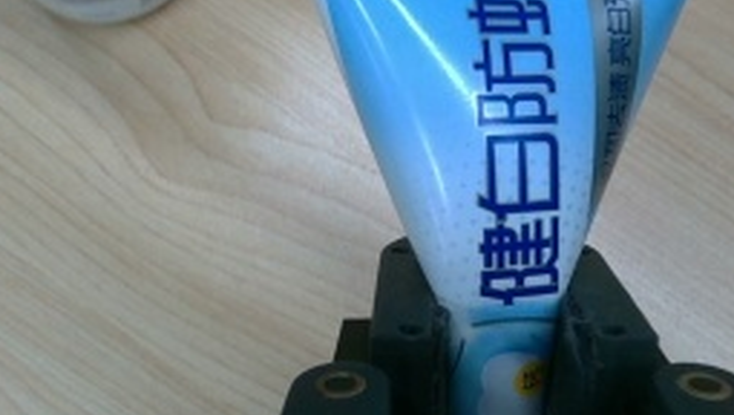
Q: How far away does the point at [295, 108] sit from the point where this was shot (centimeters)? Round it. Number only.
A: 21
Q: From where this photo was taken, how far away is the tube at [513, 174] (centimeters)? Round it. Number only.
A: 7
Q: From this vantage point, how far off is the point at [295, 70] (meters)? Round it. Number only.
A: 0.21
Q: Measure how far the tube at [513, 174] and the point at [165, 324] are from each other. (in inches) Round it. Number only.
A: 6
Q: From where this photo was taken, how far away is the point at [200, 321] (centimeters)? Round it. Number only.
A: 20
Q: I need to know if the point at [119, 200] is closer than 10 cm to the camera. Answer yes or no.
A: no
